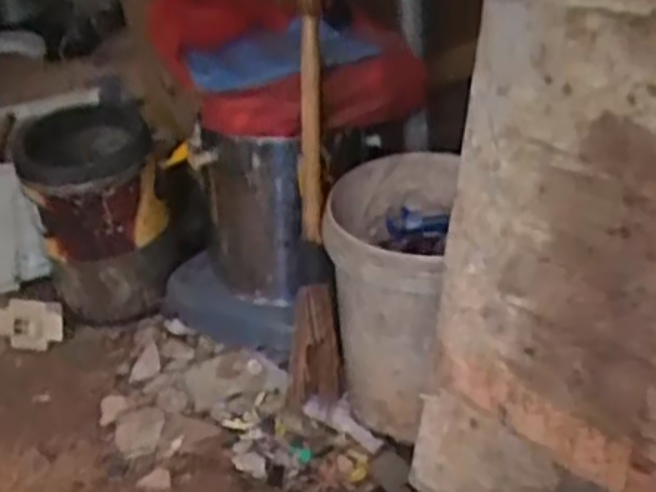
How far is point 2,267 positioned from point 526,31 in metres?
1.253

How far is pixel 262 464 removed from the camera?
4.543ft

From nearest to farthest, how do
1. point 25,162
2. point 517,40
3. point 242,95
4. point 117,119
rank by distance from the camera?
point 517,40 < point 242,95 < point 25,162 < point 117,119

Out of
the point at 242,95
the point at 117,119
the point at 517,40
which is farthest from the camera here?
the point at 117,119

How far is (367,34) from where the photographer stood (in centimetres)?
159.0

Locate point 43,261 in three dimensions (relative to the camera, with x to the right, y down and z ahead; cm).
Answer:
(-58.4, 3.2, 180.3)

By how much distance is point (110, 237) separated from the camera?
1.663 metres

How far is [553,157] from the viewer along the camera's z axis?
967 mm

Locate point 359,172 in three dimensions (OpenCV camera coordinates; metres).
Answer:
(0.053, -0.124, 1.473)

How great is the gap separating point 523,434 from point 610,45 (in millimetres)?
455

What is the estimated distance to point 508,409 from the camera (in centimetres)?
104.2

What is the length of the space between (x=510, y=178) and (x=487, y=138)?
6.1cm

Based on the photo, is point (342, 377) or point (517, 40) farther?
point (342, 377)

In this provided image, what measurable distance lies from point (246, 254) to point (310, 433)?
0.448m

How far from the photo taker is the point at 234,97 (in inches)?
55.38

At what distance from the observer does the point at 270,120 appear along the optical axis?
1.410 m

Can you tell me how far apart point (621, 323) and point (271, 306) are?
776mm

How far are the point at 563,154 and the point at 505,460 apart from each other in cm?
37.9

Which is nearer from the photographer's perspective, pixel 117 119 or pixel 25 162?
pixel 25 162

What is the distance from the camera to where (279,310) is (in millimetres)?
1554

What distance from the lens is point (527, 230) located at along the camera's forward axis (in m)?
1.011

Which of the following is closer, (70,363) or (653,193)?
(653,193)

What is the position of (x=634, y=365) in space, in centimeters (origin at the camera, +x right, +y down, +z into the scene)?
(31.3, 12.2, 88.5)
